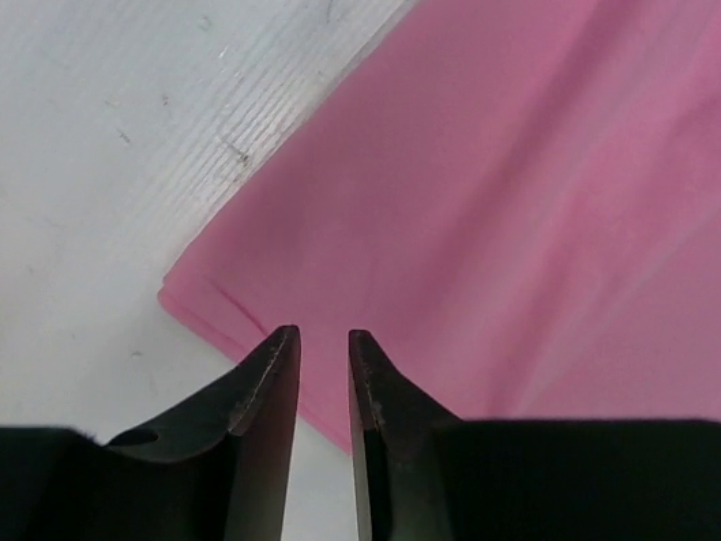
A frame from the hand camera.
1. Taking depth into account, what's the distance between pixel 19,318 and pixel 391,419?
About 19.7cm.
2. Taking depth into account, what's the distance between pixel 341,23 and pixel 15,116?
About 12.3cm.
3. Taking depth into account, what's the distance between pixel 218,146 and pixel 10,154?
About 7.9cm.
4. I'm trying to tell which is farther from the camera, pixel 218,146 or pixel 391,419.
Pixel 218,146.
5. How far away does pixel 10,154 sit from the point where this was shot?
About 19.4cm.
